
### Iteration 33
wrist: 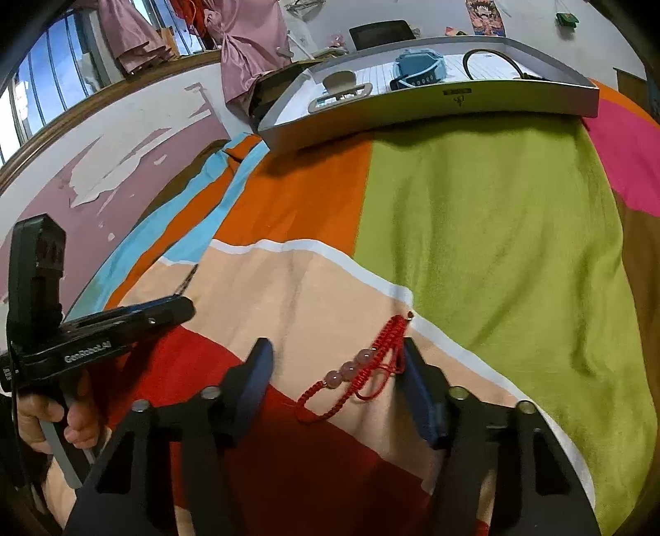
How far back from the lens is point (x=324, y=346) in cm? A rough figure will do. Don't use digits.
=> twelve centimetres
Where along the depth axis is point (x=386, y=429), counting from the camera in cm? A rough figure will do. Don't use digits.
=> nine centimetres
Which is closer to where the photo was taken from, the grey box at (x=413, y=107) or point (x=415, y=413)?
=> point (x=415, y=413)

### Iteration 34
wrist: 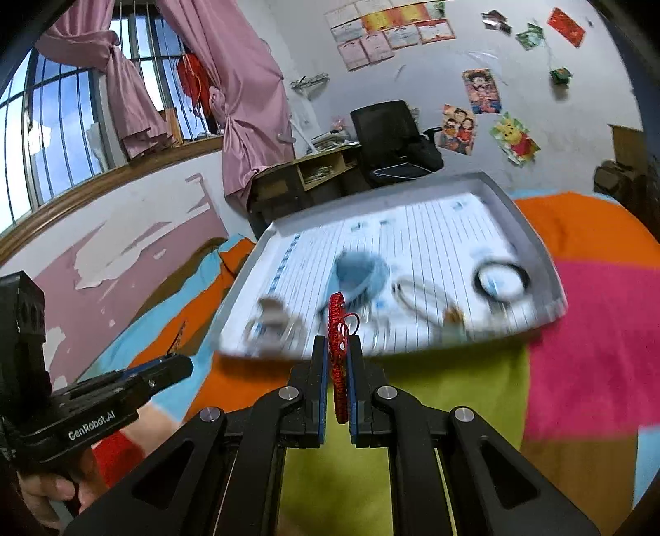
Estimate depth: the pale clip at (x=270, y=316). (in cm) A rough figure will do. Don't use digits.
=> twenty-four centimetres
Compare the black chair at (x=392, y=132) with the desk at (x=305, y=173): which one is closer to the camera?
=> the desk
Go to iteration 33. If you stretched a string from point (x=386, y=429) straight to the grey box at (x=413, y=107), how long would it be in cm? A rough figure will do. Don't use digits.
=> twenty-one centimetres
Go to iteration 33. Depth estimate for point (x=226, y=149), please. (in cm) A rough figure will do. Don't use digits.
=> seventy-nine centimetres
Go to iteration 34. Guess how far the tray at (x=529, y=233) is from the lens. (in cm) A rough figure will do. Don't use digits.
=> eighteen centimetres
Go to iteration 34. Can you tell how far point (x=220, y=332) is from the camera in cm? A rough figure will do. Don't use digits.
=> twenty-seven centimetres
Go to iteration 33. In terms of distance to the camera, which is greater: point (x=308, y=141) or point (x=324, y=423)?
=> point (x=308, y=141)
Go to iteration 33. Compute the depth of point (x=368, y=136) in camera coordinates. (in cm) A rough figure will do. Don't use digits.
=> nineteen centimetres
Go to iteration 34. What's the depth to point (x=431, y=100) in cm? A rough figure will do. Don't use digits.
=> one hundred forty-five centimetres
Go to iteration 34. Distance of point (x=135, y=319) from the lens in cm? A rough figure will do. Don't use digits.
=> sixty-eight centimetres
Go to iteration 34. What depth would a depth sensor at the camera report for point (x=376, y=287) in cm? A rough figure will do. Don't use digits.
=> twenty-four centimetres
